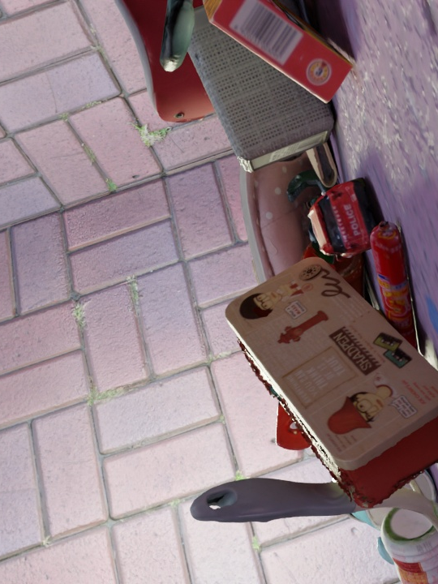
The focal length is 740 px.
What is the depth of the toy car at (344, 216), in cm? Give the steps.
Endpoints: (336, 184), (357, 254)
Real span ~ 5.3 cm
Span in the image = sqrt((357 - 336)**2 + (254 - 184)**2) = 73 px
Depth = focal length * real span / span in the image = 740 * 5.3 / 73 = 53.7 cm
